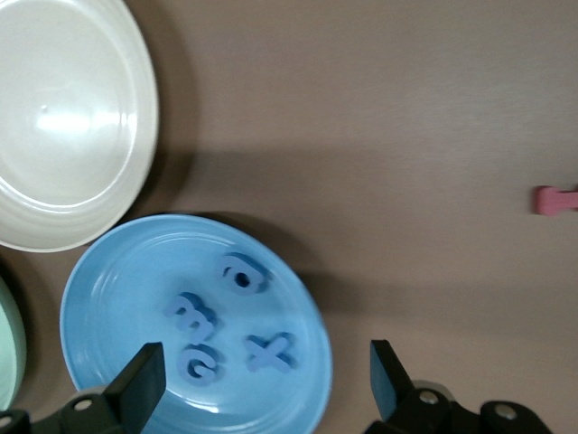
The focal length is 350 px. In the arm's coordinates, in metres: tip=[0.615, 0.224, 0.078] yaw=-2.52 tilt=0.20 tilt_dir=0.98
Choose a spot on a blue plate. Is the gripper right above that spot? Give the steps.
Blue plate: pixel (185, 282)
Spot straight below the gripper: (293, 289)
Gap right in the picture ≈ -0.080 m
Gap up in the picture ≈ -0.003 m
Picture right, in the arm's axes = (cos(yaw), sin(yaw)) = (cos(-2.52), sin(-2.52)) = (-0.813, -0.582)
Picture up, in the arm's axes = (-sin(yaw), cos(yaw)) = (0.582, -0.813)
Move = gap right × picture right + gap up × picture up = -0.080 × (-0.813, -0.582) + (-0.003) × (0.582, -0.813) = (0.063, 0.049) m
Goal = tip + move = (0.615, 0.224) + (0.063, 0.049) = (0.678, 0.273) m
Distance to move = √(0.063² + 0.049²) = 0.080 m
Lined up (within 0.02 m)? 0.080 ≥ 0.02, so no
